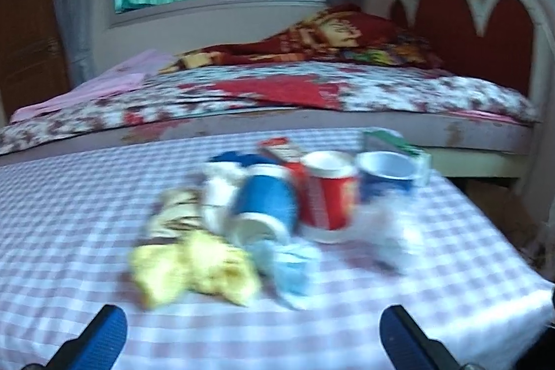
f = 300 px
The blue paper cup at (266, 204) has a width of 0.067 metres.
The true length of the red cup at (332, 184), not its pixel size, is 0.097 metres.
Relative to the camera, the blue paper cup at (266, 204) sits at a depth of 0.288 metres.
